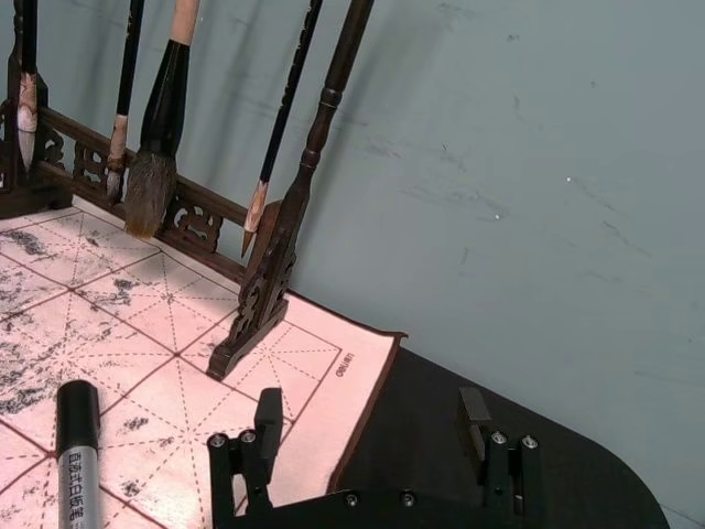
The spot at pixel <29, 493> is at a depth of 8.2 in.
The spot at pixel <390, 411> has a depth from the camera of 13.4 in.
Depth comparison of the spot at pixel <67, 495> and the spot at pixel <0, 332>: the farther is the spot at pixel <0, 332>.
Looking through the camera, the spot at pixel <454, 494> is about 11.6 in away.
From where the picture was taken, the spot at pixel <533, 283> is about 15.2 in away.
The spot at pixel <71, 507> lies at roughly 7.8 in from the camera.
